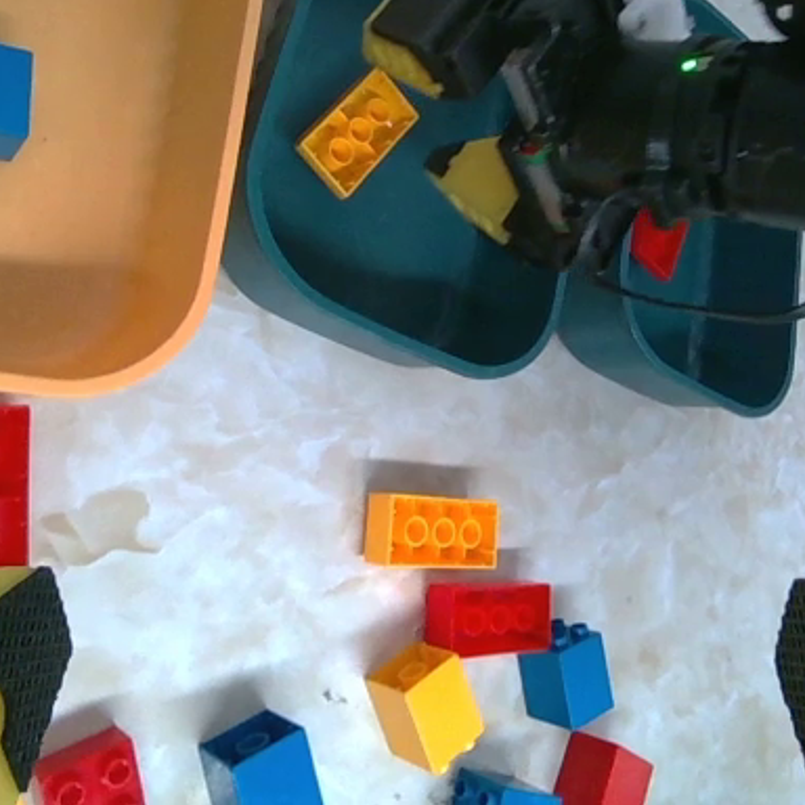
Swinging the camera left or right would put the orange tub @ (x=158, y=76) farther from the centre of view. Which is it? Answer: right
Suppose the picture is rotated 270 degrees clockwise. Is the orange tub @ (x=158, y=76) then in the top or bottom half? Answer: bottom
